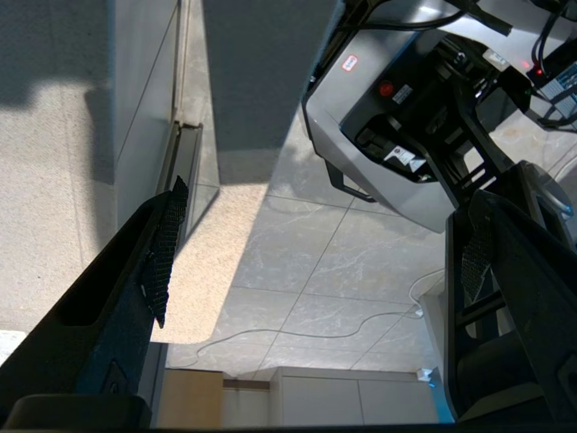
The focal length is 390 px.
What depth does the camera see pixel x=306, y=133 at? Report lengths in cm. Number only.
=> 116.8
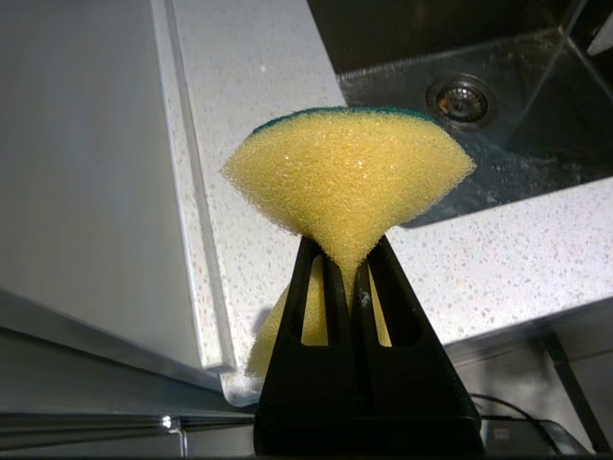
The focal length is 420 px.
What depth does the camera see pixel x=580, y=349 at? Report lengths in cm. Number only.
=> 93.8
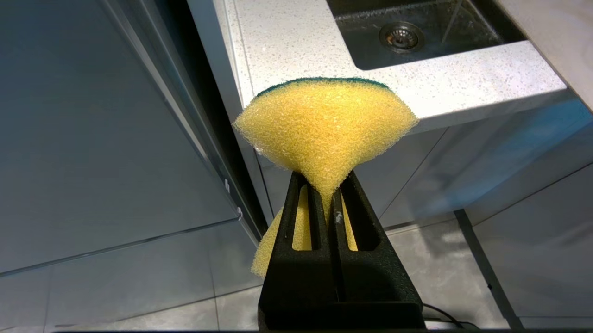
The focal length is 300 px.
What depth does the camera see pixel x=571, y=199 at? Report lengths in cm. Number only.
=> 67.5
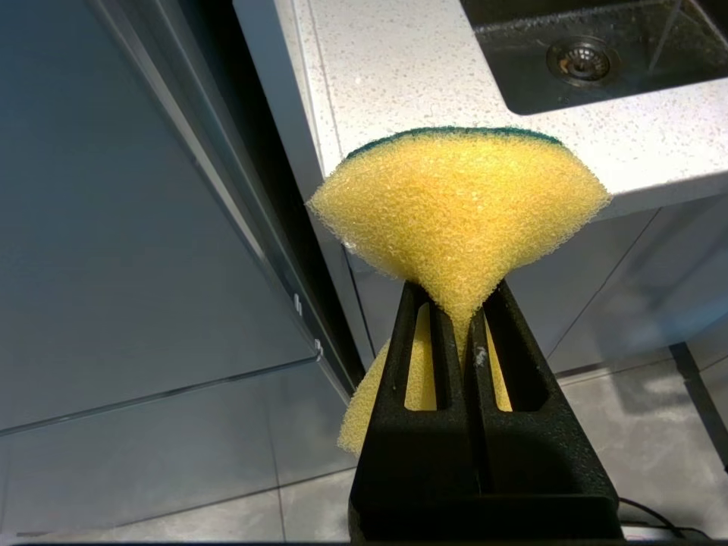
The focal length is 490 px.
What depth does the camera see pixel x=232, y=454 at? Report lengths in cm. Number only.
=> 66.0
